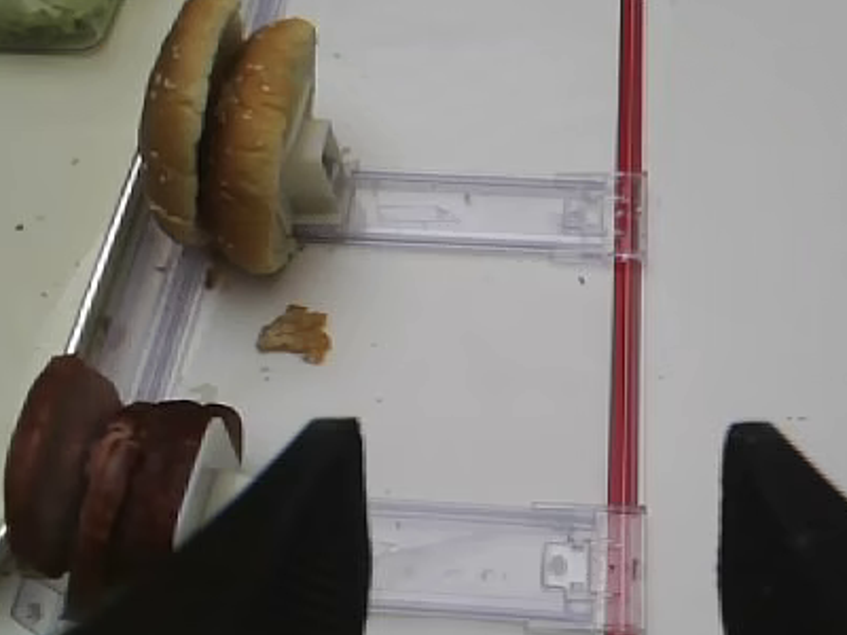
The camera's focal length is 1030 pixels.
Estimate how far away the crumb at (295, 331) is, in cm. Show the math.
Physical span ≈ 2.2 cm
Edge pixels: (268, 326), (328, 339)
Apparent span = √((328 − 268)² + (339 − 326)²) = 61 px
Distance from the camera = focal length × physical span ÷ apparent span = 1030 × 2.2 ÷ 61 = 37.1 cm
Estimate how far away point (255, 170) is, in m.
0.330
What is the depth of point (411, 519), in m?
0.333
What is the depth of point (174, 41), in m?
0.325
